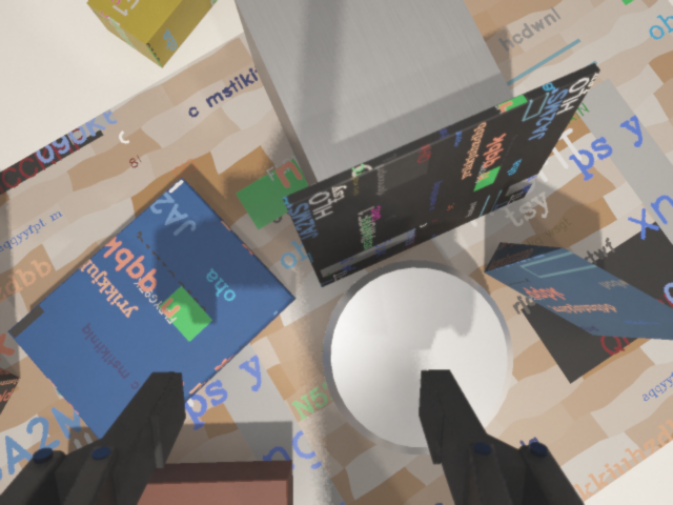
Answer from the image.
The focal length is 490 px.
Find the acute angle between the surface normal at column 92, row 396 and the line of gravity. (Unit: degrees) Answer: 0
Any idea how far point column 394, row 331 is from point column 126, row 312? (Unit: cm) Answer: 12.6
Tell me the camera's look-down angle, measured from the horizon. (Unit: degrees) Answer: 82
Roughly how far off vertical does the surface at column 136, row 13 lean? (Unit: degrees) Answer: 90
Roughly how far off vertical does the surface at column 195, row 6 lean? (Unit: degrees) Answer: 0
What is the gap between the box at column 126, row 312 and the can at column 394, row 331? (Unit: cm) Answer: 2.0
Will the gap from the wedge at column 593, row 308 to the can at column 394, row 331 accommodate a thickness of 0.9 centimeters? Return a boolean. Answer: true
